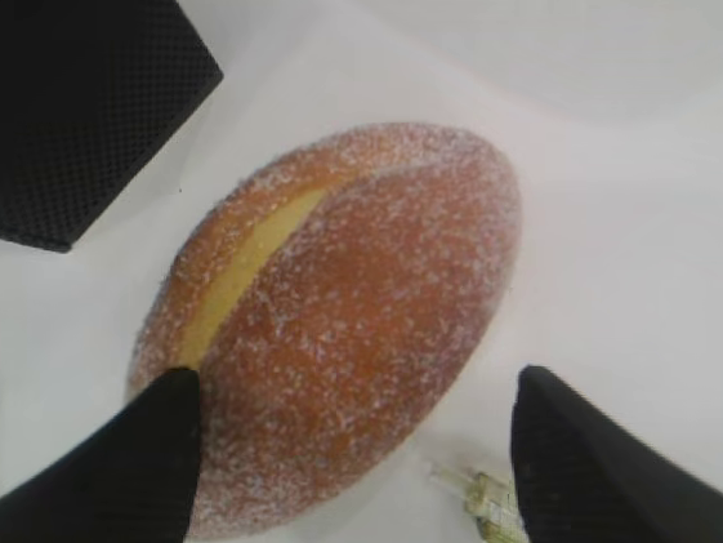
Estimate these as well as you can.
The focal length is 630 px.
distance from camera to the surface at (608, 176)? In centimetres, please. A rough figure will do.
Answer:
18 cm.
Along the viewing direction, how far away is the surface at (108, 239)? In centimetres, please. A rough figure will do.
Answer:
18 cm.
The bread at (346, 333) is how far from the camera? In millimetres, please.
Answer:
113 mm.
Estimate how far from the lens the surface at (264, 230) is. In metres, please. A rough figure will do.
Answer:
0.12 m.
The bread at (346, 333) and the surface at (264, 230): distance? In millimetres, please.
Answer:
26 mm.
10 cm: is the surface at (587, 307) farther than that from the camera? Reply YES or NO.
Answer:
YES.
